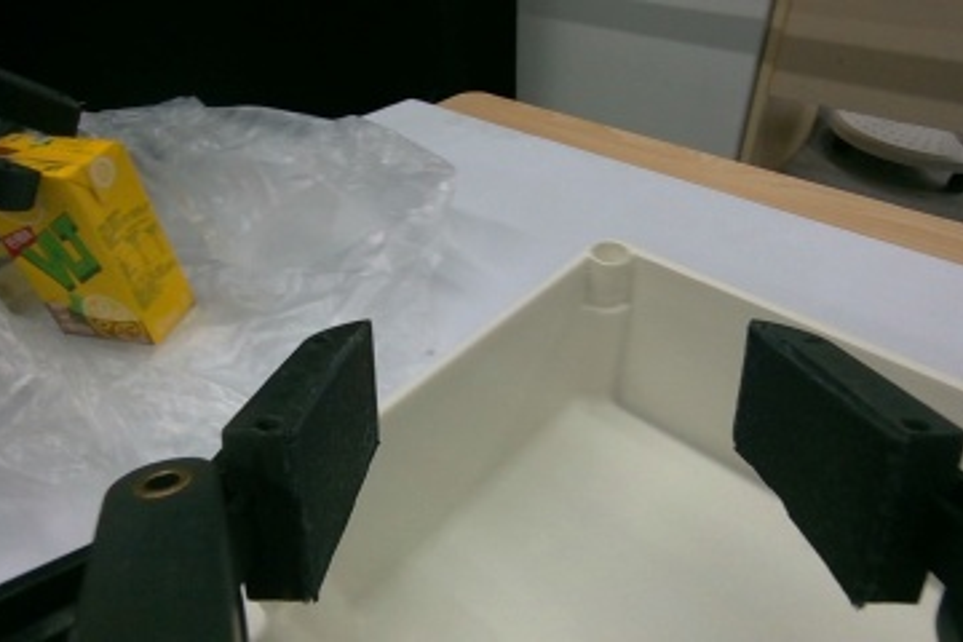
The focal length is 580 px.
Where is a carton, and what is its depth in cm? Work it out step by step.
Pixel: (102, 252)
Opposite edges: (26, 134), (121, 338)
Span in pixels = √((121 − 26)² + (338 − 134)²) = 225 px
True span ≈ 11.2 cm
Depth = focal length × true span ÷ span in pixels = 580 × 11.2 ÷ 225 = 28.9 cm
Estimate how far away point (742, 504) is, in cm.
24.0
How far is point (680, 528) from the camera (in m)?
0.233
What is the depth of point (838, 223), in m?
0.434
